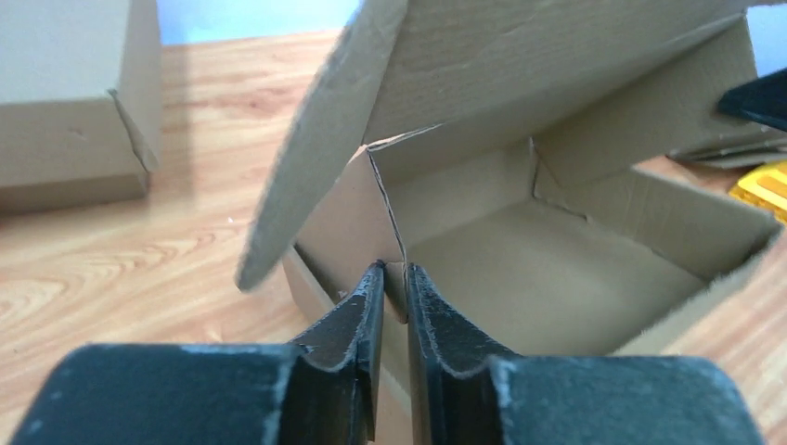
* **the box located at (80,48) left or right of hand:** left
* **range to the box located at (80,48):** 10.0 inches
